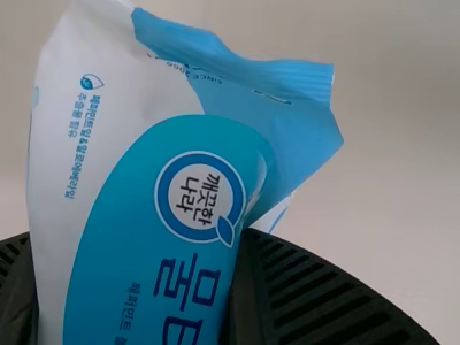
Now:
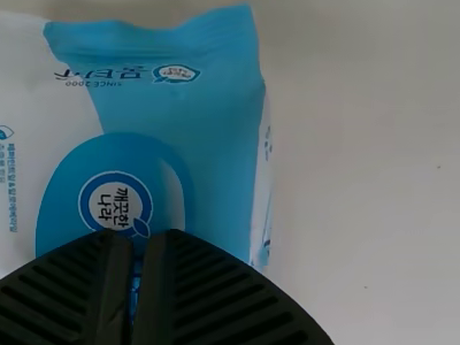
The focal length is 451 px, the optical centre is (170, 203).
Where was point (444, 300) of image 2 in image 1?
hidden
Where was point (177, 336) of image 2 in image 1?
on the gripper
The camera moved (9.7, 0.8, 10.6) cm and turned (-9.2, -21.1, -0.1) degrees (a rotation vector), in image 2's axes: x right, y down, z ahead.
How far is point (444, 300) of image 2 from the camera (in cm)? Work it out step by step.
Same point in image 1: hidden, so can't triangulate
Estimated depth ≈ 16.6 cm
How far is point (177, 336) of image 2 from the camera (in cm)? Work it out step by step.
Same point in image 1: it moves with the camera, so can't triangulate
Estimated depth ≈ 8.3 cm
